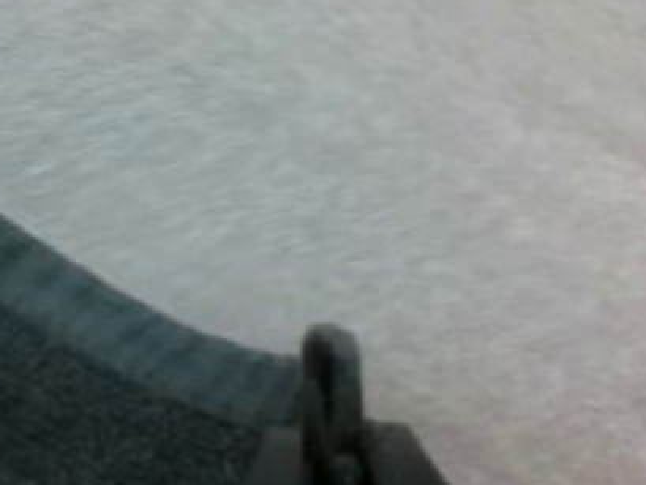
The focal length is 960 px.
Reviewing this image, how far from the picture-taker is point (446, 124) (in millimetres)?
334

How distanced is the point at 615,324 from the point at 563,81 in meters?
0.093

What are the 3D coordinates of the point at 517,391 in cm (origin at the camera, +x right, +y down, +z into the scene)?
(6.1, 4.6, 30.3)

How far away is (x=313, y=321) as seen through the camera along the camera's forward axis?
0.289 m

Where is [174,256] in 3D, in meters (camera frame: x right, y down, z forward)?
(-0.044, 0.004, 0.284)

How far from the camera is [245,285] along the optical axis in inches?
11.31

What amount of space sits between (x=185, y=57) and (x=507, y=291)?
12.9 centimetres

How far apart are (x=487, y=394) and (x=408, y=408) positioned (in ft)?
0.090

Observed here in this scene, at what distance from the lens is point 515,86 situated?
350 millimetres

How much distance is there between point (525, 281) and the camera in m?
0.320

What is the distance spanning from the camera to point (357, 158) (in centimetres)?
31.7

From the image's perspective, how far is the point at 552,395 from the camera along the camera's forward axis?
307mm

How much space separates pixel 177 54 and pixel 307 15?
51 millimetres

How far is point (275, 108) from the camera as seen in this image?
0.315 m

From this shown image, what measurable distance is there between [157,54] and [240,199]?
56mm

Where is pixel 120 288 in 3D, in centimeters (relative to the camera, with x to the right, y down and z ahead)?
(-5.8, 1.3, 27.4)

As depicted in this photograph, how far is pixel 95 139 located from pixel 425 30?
0.128 metres

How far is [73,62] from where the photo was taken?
29.8 cm
